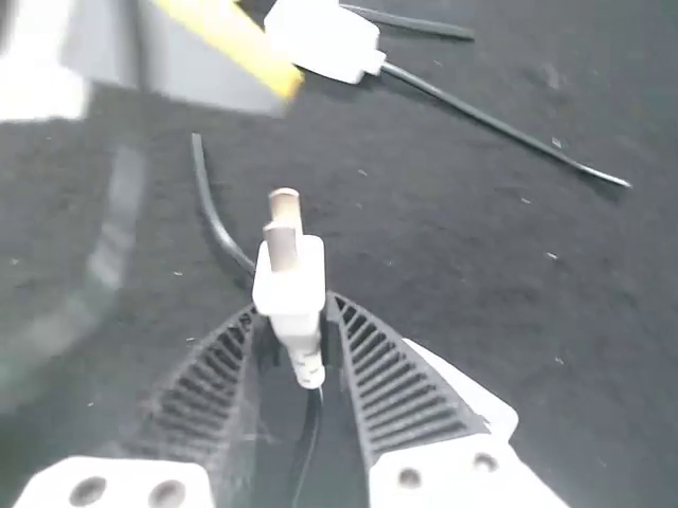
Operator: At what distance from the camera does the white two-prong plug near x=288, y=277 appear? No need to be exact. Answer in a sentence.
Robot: That's 11 cm.
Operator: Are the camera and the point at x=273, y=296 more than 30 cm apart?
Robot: Nope.
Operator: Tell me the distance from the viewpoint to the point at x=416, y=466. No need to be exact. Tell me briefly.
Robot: Estimated at 7 cm.
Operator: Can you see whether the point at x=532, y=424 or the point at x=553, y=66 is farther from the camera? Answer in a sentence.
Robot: The point at x=553, y=66 is more distant.
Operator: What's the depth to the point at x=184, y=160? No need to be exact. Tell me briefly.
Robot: 22 cm.
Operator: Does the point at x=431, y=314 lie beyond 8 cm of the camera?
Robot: Yep.
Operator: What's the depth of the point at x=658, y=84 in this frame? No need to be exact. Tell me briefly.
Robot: Approximately 27 cm.
